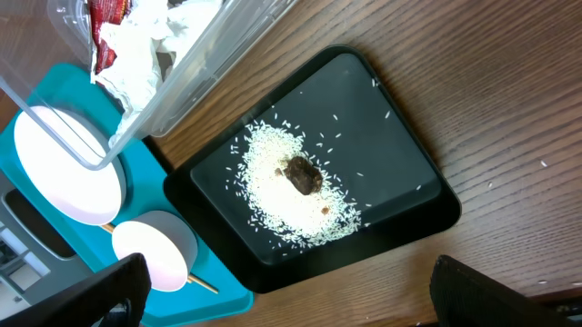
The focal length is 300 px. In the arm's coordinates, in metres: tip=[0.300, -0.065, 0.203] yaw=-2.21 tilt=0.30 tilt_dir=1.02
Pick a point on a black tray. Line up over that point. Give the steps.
Black tray: pixel (332, 87)
Going straight down, the gripper lands at: (355, 106)
Error right in the picture: about -0.023 m
Error up in the picture: about 0.015 m
Picture right, in the arm's axes = (cos(yaw), sin(yaw)) = (cos(-2.21), sin(-2.21)) = (-0.597, -0.803)
Picture up, in the arm's axes = (-sin(yaw), cos(yaw)) = (0.803, -0.597)
Move = error right * picture right + error up * picture up = -0.023 * (-0.597, -0.803) + 0.015 * (0.803, -0.597) = (0.026, 0.010) m
Goal = tip + move = (0.300, -0.065) + (0.026, 0.010) = (0.326, -0.055) m
Distance to move = sqrt(0.026^2 + 0.010^2) = 0.028 m
Lined up already (within 0.02 m)? 0.028 >= 0.02, so no
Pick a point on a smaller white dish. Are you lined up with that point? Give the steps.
Smaller white dish: pixel (155, 235)
Going straight down, the gripper lands at: (355, 106)
Error right in the picture: about -0.227 m
Error up in the picture: about -0.175 m
Picture right, in the arm's axes = (cos(yaw), sin(yaw)) = (cos(-2.21), sin(-2.21)) = (-0.597, -0.803)
Picture up, in the arm's axes = (-sin(yaw), cos(yaw)) = (0.803, -0.597)
Move = error right * picture right + error up * picture up = -0.227 * (-0.597, -0.803) + (-0.175) * (0.803, -0.597) = (-0.005, 0.287) m
Goal = tip + move = (0.300, -0.065) + (-0.005, 0.287) = (0.295, 0.222) m
Distance to move = sqrt((-0.005)^2 + 0.287^2) = 0.287 m
Lined up (within 0.02 m)? 0.287 >= 0.02, so no
